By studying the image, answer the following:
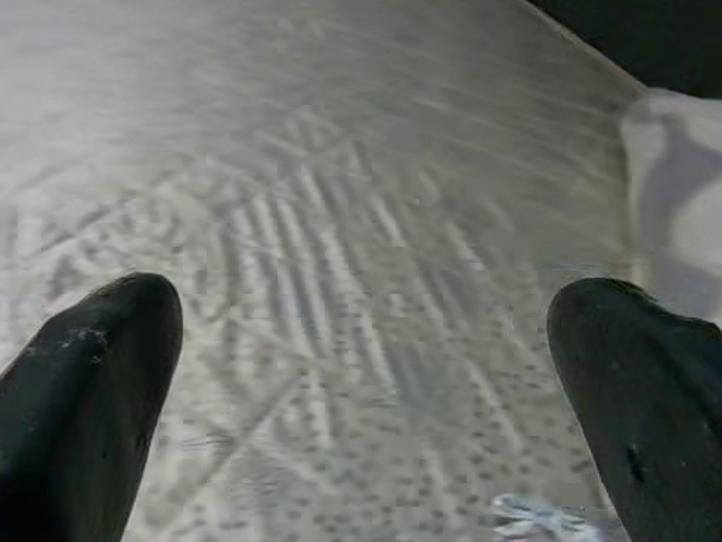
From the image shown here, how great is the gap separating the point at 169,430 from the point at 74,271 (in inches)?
7.95

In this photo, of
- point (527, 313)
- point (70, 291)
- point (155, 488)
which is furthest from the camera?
point (527, 313)

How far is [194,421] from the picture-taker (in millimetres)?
451

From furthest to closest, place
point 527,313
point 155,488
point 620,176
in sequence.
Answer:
point 620,176, point 527,313, point 155,488

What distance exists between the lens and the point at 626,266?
27.54 inches

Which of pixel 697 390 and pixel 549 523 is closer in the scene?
pixel 697 390

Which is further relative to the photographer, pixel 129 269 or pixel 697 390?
pixel 129 269

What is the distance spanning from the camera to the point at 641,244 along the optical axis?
66.8 centimetres

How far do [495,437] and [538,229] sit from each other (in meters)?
0.320

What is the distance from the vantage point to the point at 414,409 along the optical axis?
1.626 ft

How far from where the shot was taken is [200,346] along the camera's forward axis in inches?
19.95

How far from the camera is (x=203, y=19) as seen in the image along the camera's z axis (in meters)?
1.051

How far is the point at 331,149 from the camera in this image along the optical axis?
2.586 ft

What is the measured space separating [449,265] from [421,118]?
33.1cm

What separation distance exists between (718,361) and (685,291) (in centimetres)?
50.1

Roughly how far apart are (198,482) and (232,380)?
9.2cm

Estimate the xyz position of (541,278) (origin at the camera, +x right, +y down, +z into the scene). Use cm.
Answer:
(19.2, 0.8, 65.7)

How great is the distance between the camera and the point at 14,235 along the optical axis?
570 mm

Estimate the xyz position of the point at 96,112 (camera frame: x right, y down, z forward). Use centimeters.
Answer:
(-34.4, -20.5, 76.4)

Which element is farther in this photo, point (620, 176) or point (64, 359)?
point (620, 176)

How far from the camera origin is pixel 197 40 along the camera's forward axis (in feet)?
3.216

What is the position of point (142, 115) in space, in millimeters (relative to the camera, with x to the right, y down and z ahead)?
(-287, -203, 776)

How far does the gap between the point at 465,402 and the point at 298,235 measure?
25.0 centimetres
